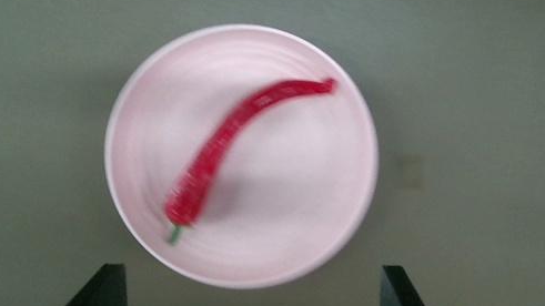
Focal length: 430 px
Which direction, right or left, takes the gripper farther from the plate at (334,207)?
left
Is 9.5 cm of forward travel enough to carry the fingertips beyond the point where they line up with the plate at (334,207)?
no
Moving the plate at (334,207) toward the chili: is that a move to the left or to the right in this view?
left
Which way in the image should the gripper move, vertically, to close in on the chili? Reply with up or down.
up
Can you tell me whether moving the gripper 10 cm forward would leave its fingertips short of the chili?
yes
